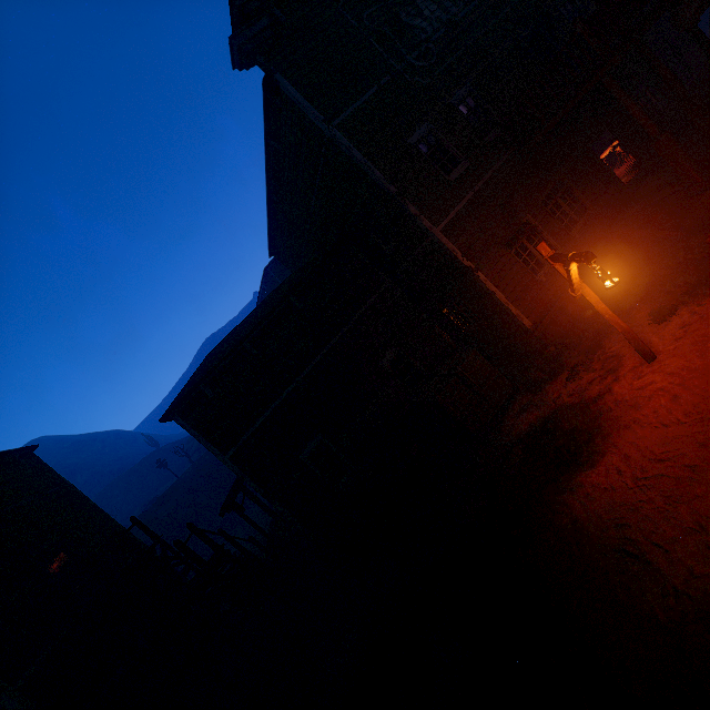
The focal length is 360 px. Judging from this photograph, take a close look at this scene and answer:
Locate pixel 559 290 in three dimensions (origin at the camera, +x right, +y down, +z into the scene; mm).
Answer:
(6112, -1938, 10602)

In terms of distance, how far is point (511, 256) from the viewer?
1038 cm

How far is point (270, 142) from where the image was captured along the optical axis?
11688mm

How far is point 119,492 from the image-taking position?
5631cm

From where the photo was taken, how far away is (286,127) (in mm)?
10742

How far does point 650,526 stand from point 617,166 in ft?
56.2

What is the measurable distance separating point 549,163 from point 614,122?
3187 millimetres

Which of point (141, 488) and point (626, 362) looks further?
point (141, 488)

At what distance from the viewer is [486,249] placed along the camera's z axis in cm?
1020

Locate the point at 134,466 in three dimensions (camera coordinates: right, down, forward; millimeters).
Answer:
(-37335, 18903, 60188)

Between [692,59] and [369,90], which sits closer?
[369,90]

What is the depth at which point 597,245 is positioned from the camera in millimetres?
11086

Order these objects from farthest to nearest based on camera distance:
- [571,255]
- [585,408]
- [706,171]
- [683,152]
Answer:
[706,171]
[683,152]
[585,408]
[571,255]

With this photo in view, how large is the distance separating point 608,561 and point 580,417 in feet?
10.8

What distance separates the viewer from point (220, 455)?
10.6m

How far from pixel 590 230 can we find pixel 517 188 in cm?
276

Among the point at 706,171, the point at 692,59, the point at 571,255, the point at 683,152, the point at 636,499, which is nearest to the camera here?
the point at 636,499

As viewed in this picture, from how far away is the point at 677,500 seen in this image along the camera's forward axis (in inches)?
198

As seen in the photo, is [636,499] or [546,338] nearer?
[636,499]

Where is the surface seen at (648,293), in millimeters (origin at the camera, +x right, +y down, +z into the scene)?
(7484, -1570, 9055)

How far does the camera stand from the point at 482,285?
1014 centimetres

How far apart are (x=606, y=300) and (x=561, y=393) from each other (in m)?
3.76

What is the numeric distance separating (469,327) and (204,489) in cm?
3247
